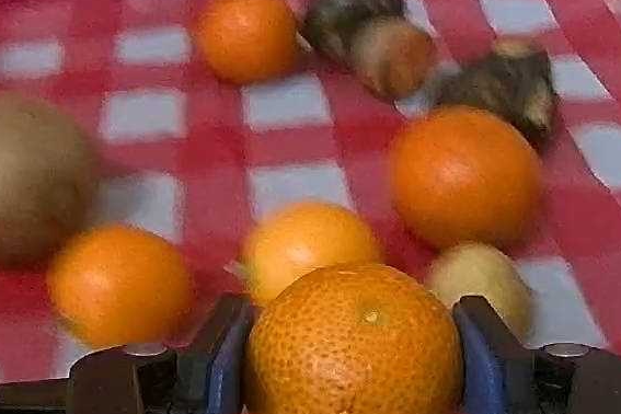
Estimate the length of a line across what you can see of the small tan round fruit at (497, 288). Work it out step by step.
Real span ≈ 2.6 cm
Edge pixels: (435, 262), (533, 303)
Apparent span = √((533 − 435)² + (303 − 262)²) = 106 px
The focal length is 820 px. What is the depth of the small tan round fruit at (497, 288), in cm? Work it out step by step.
Distance from the camera = focal length × real span / apparent span = 820 × 2.6 / 106 = 20.1 cm
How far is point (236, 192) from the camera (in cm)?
26.6
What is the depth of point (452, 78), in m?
0.284
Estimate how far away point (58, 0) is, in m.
0.405
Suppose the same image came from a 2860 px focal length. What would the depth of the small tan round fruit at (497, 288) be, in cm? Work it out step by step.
Distance from the camera = focal length × real span / apparent span = 2860 × 2.6 / 106 = 70.2 cm
